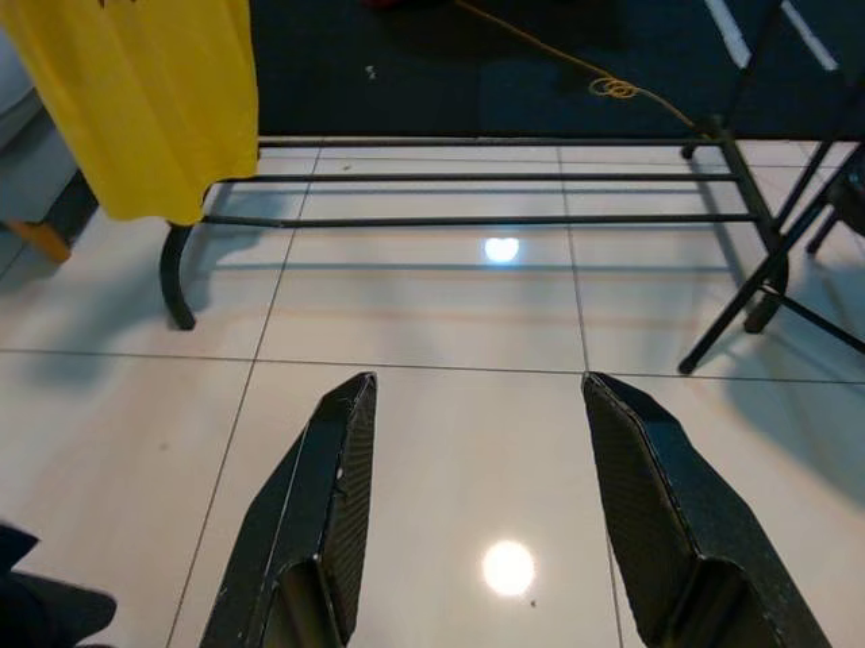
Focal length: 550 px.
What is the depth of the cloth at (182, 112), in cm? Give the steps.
True size ≈ 28.1 cm
Opposite edges: (50, 112), (257, 112)
Size in pixels = 257 - 50 = 207 px
Distance from the camera = focal length · true size / size in pixels = 550 · 28.1 / 207 = 74.7 cm
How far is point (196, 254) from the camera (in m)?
1.04
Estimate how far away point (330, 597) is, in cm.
7.1
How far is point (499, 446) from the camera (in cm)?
77.6
